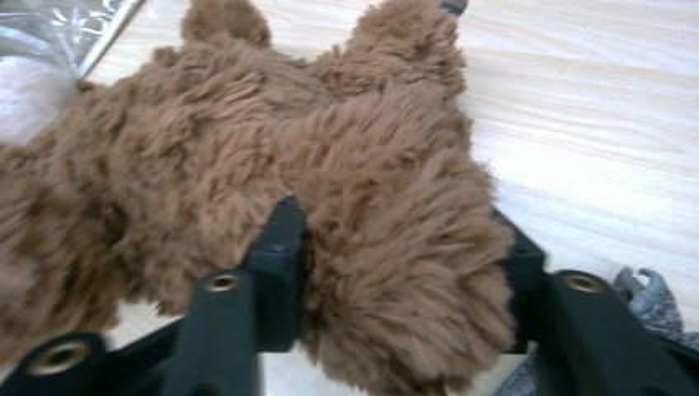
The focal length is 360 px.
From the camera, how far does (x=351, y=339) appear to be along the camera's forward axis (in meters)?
0.075

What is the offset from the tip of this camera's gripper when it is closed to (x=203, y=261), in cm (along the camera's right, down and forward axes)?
(-5.5, 1.4, 0.1)

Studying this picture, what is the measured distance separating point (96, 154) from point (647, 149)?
0.260 meters

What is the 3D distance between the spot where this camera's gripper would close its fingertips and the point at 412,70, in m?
0.086

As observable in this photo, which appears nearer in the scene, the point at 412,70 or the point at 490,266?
the point at 490,266

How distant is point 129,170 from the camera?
0.397ft

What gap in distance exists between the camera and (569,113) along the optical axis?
212 mm

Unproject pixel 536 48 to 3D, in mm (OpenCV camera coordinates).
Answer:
(124, -99, 236)

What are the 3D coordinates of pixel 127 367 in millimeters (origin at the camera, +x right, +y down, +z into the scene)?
(-37, 29, 60)

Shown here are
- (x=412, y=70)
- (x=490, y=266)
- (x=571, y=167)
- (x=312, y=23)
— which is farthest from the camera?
(x=312, y=23)

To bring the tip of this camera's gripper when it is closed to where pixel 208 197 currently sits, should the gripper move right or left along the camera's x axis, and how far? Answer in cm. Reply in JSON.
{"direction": "left", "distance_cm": 5.3}

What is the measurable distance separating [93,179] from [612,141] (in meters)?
0.250

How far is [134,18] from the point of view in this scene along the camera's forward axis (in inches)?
14.41

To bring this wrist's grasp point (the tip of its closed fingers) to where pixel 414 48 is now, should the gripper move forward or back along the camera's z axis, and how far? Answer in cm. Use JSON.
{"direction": "forward", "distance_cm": 5.4}

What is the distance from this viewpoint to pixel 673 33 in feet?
0.711

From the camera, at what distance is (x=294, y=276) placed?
7.3 cm

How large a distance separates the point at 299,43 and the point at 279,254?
260 millimetres

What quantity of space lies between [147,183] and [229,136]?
0.032 metres

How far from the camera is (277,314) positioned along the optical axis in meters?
0.074

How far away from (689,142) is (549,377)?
7.81 inches

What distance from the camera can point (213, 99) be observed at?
130 millimetres

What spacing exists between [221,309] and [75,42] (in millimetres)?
451

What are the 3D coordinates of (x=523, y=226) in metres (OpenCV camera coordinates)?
(0.094, 0.016, 0.192)

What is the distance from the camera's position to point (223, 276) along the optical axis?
70 mm

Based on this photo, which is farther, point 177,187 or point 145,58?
point 145,58

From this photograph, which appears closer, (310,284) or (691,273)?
(310,284)

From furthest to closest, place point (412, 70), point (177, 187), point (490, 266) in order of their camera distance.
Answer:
point (412, 70)
point (177, 187)
point (490, 266)
